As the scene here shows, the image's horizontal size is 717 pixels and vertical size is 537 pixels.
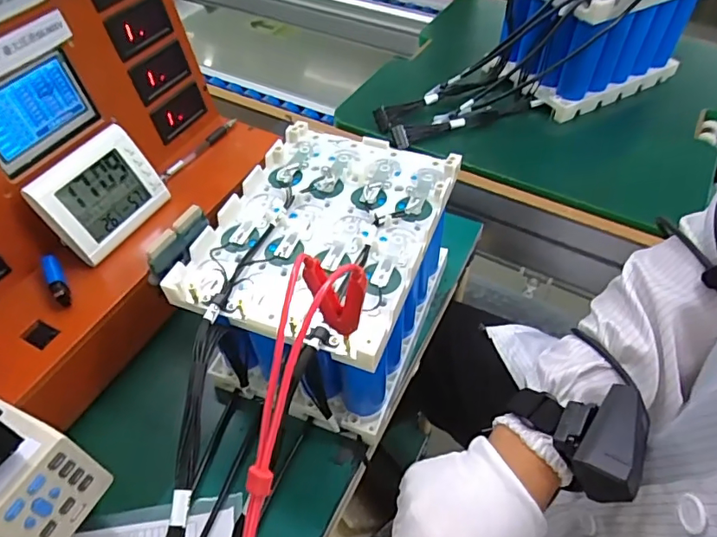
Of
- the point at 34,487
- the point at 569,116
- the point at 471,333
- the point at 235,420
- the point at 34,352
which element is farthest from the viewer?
the point at 569,116

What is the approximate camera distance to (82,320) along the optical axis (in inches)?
18.43

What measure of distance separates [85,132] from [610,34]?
2.089ft

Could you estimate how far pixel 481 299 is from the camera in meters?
1.048

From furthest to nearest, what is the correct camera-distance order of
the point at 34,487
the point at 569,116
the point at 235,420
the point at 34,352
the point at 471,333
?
the point at 569,116, the point at 471,333, the point at 235,420, the point at 34,352, the point at 34,487

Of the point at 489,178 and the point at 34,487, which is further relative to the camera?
the point at 489,178

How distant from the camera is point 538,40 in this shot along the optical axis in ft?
2.199

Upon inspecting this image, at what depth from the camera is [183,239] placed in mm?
514

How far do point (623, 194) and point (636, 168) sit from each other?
39 mm

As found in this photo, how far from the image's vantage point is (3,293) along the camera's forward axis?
470 mm

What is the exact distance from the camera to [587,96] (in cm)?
73.9

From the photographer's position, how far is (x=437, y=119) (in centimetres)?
72.1

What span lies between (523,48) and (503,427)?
52.2cm

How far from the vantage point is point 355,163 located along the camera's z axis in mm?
504

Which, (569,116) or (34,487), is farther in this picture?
(569,116)

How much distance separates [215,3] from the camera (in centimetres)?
126.0

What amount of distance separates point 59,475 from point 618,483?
0.361m

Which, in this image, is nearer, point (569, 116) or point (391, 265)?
point (391, 265)

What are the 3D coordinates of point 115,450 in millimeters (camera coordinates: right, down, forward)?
(-222, 167, 470)

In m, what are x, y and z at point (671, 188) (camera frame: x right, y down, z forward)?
(0.427, -0.109, 0.702)

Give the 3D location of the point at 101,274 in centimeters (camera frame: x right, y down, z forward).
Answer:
(-25.6, 0.6, 51.2)

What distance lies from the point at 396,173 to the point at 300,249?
0.129 m

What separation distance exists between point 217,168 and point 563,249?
443mm
